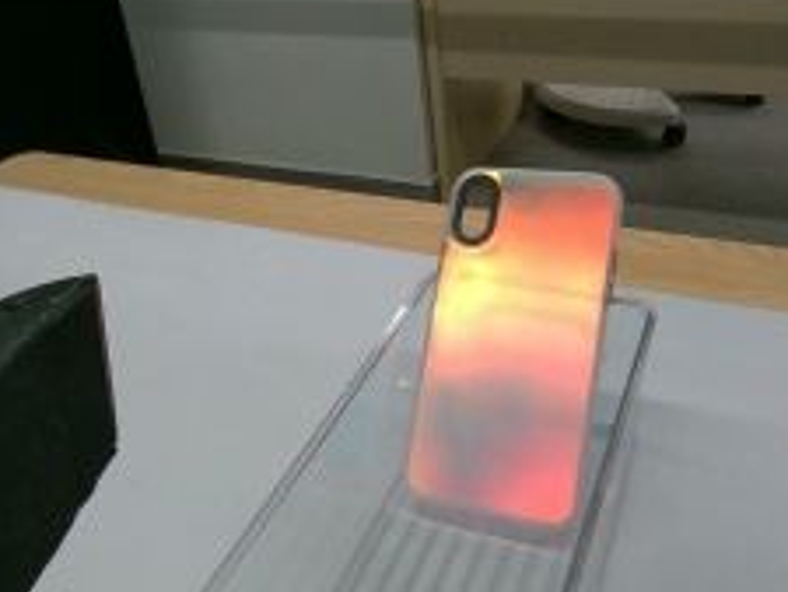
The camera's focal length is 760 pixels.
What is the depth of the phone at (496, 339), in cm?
31.2
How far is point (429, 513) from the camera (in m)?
0.315
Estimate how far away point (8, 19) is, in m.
1.460
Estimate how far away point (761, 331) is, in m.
0.390
